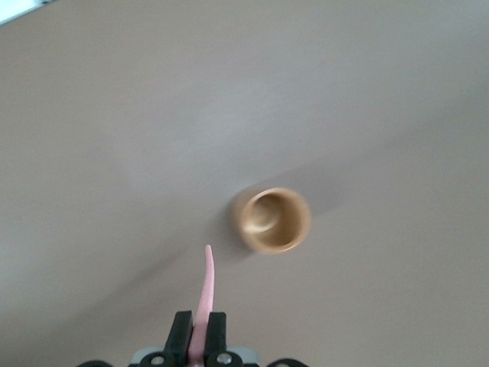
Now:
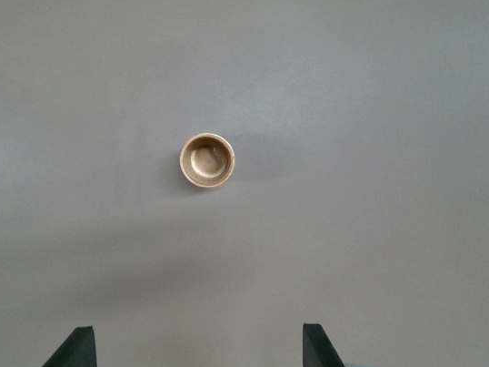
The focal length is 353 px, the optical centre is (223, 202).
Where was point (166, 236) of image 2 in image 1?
[235, 307]
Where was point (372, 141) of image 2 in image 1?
[423, 136]
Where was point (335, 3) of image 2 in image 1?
[343, 1]
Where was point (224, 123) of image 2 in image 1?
[263, 165]
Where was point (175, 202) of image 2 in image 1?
[234, 268]
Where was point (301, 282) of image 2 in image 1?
[392, 309]
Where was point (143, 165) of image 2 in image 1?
[186, 239]
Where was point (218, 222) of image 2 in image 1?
[287, 274]
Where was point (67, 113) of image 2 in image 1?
[85, 208]
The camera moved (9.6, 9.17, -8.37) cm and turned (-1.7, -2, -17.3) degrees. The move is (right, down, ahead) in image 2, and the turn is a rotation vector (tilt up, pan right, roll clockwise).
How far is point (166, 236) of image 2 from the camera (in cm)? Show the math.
Match in image 1: (235, 307)
Lens distortion: small
Without the rotation = (235, 307) rotated by (1.7, 2, 17.3) degrees = (217, 297)
Parallax in y = 297 − 236 = 61 px
Pixels from centre = 297 − 202 = 95 px
Depth = (focal length × move down − pixels from centre × move ahead) / parallax = (353 × 9.17 − 95 × (-8.37)) / 61 = (3237.01 − (-795.15)) / 61 = 4032.16 / 61 = 66.1 cm
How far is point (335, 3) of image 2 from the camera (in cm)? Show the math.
Match in image 1: (343, 1)
Lens distortion: small
Without the rotation = (343, 1) rotated by (1.7, 2, 17.3) degrees = (417, 32)
Parallax in x = 417 − 335 = 82 px
Pixels from centre = 417 − 223 = 194 px
Depth = (focal length × move right − pixels from centre × move ahead) / parallax = (353 × 9.6 − 194 × (-8.37)) / 82 = (3388.8 − (-1623.78)) / 82 = 5012.58 / 82 = 61.1 cm
